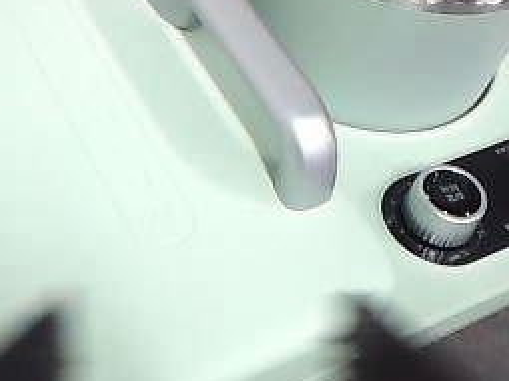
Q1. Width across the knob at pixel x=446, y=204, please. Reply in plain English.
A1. Measured across, the knob at pixel x=446, y=204 comes to 3 cm.

